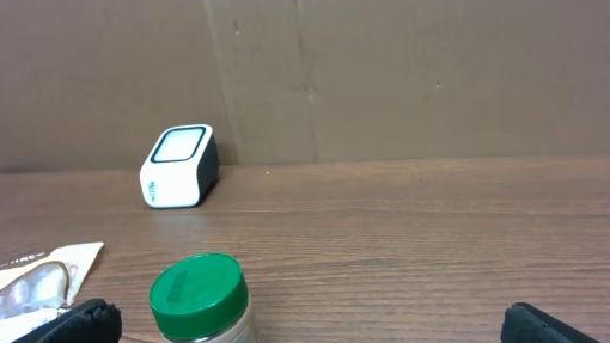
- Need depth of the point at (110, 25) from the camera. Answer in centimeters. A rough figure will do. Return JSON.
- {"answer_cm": 66}
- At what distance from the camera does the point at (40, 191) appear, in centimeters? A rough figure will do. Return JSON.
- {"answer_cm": 72}
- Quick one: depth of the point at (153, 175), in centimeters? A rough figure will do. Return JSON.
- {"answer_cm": 56}
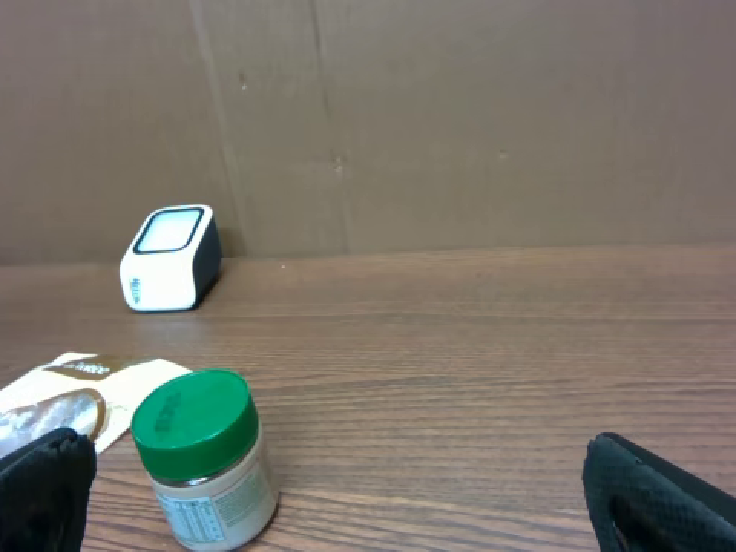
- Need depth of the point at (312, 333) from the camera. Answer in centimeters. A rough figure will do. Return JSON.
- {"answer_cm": 49}
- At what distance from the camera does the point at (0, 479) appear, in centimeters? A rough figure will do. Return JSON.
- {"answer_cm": 7}
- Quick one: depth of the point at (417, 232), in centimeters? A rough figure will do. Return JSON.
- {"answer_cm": 63}
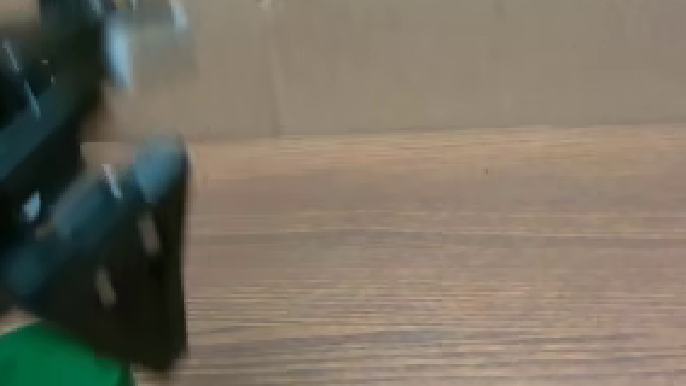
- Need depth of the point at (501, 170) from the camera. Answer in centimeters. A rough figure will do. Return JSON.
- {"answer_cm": 57}
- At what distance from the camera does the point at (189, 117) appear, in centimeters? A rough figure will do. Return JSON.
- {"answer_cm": 67}
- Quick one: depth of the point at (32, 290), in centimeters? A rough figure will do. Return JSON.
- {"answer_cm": 19}
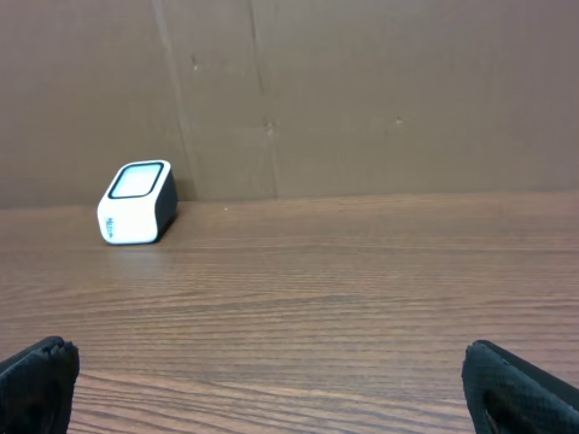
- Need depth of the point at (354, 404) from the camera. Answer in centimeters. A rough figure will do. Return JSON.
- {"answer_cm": 29}
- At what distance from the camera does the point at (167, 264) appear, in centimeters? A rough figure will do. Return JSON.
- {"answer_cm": 50}
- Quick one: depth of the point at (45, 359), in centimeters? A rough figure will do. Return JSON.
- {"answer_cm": 8}
